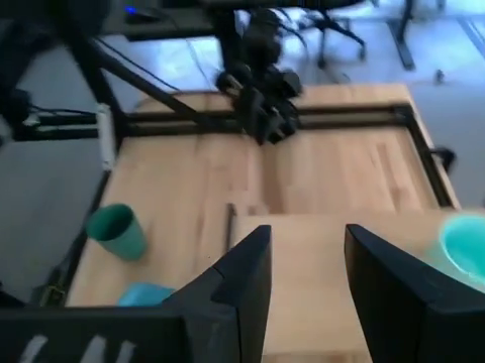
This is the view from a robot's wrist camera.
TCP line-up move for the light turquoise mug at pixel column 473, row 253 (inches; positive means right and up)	[9.3, -7.1]
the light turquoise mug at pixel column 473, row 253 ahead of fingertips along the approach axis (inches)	10.5
